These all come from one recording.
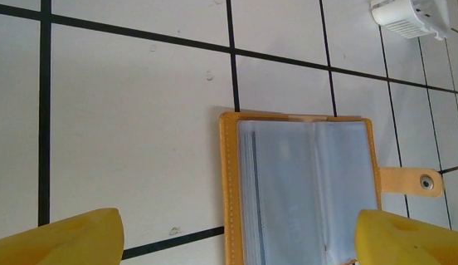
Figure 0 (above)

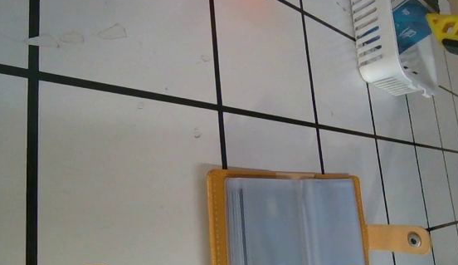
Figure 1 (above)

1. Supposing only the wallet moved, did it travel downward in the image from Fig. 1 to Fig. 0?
No
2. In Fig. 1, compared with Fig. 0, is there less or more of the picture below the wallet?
Less
